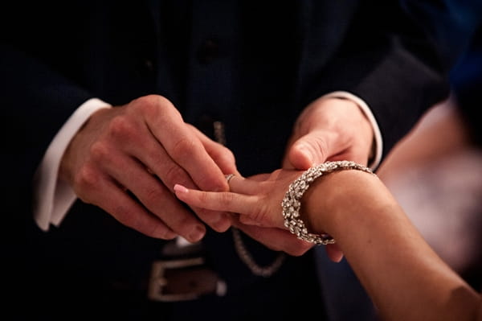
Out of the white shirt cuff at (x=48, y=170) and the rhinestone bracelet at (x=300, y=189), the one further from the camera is the white shirt cuff.
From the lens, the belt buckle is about 0.801 meters away.
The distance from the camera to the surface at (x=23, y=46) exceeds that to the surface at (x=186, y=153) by 0.110 meters.
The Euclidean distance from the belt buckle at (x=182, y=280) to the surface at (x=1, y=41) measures 0.271 meters.
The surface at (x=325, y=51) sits 0.764 meters from the camera.
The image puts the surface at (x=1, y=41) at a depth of 0.708 meters.
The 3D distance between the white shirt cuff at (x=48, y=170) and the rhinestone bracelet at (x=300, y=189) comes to 0.220 meters.
